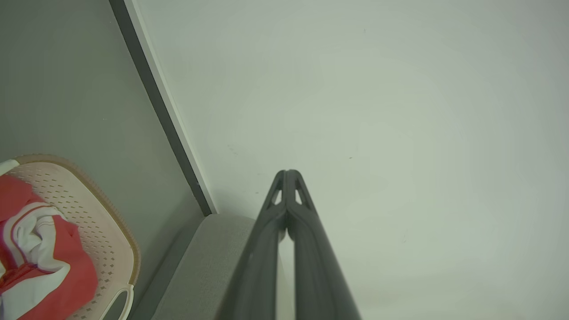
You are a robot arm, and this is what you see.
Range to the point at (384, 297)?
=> Somewhere near 1.035 m.
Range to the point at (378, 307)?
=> Somewhere near 1.096 m.
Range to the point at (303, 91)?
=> Somewhere near 0.578 m.
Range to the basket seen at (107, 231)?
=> Somewhere near 0.350 m.
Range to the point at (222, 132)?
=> Somewhere near 0.645 m.
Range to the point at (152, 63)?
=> Somewhere near 0.545 m.
